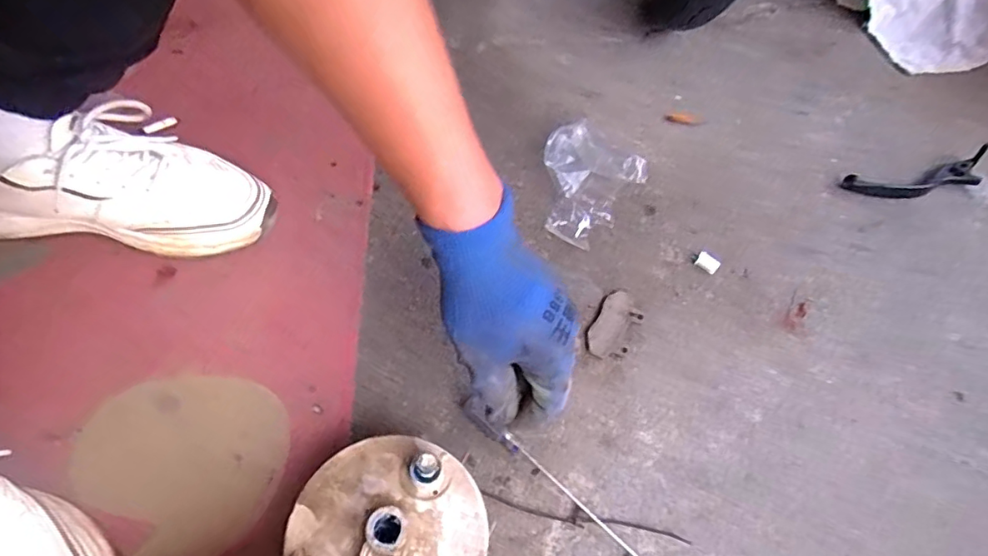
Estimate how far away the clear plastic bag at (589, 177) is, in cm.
55.6
